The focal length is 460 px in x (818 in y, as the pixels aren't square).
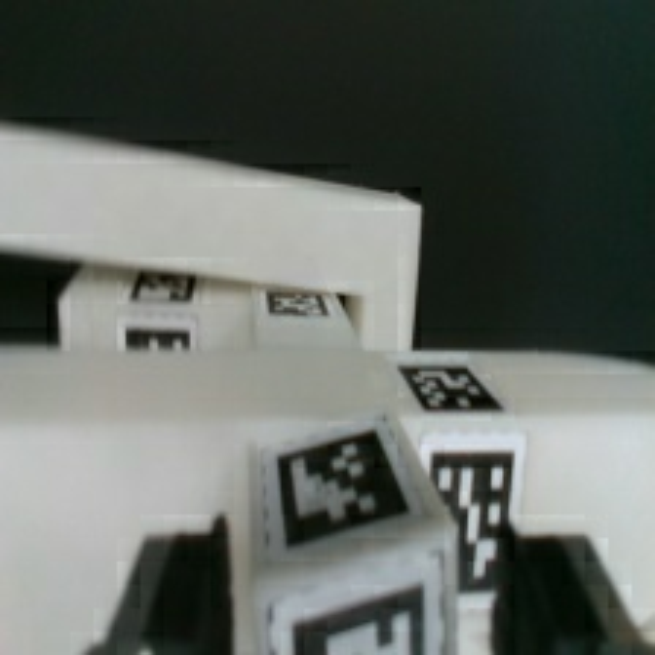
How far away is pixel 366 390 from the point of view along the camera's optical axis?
0.359ft

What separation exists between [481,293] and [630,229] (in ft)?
0.25

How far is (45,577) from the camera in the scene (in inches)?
3.59

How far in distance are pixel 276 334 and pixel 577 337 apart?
15.5 cm

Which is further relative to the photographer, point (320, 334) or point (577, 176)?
point (577, 176)

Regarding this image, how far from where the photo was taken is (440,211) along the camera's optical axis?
20.0 cm

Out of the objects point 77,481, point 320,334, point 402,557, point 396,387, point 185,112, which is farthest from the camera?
point 185,112

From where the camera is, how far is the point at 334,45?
7.19 inches

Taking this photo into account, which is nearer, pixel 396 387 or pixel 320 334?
pixel 396 387

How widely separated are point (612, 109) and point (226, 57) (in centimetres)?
17.0

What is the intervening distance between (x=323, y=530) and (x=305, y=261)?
0.10 m

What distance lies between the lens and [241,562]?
96mm

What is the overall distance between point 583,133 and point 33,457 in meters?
0.22

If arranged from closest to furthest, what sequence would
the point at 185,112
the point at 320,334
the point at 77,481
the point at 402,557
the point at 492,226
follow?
the point at 402,557, the point at 77,481, the point at 320,334, the point at 185,112, the point at 492,226

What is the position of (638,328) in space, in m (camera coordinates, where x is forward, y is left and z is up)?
(0.227, -0.151, -0.002)

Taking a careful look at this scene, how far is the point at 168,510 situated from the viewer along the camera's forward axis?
0.09 meters

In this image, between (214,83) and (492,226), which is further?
(492,226)

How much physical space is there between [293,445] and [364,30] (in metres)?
0.12

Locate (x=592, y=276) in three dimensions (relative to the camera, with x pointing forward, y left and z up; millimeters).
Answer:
(218, -122, 12)

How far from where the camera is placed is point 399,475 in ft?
0.27

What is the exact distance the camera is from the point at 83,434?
8.9 centimetres

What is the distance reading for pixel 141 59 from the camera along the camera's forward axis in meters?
0.17

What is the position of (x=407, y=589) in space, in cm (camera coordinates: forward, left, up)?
(6.9, -1.1, -2.2)
